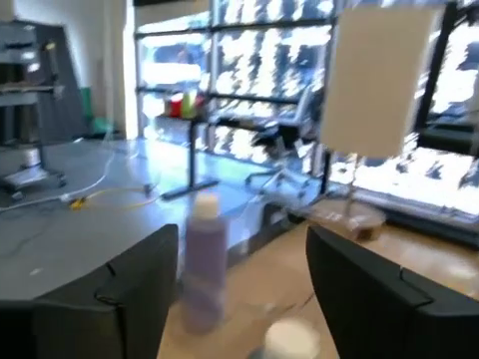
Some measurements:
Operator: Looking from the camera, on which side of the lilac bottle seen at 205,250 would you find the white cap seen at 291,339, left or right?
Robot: Right.
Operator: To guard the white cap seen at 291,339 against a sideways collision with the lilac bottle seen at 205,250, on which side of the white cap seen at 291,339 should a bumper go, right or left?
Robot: Left.
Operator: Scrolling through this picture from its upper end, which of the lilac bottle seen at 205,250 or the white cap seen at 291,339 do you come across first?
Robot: The lilac bottle.
